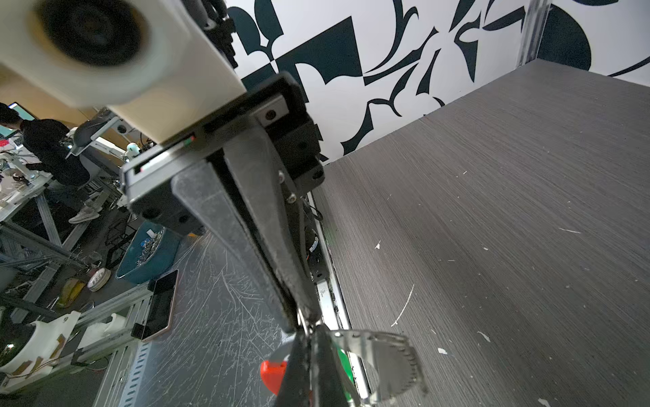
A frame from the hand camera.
Prompt: Estimate the camera's range to the spot at pixel (351, 284).
(A) 28.0cm
(B) 67.9cm
(C) 18.0cm
(D) 43.6cm
Response: (D) 43.6cm

Prompt: How far is the spot at pixel (351, 284) away from the spot at pixel (319, 381)?
(A) 65.3cm
(B) 39.2cm
(C) 108.8cm
(D) 181.3cm
Response: (B) 39.2cm

Prompt: What's the camera's distance to the spot at pixel (247, 234)?
(A) 6.1cm
(B) 9.4cm
(C) 22.8cm
(D) 14.6cm
Response: (B) 9.4cm

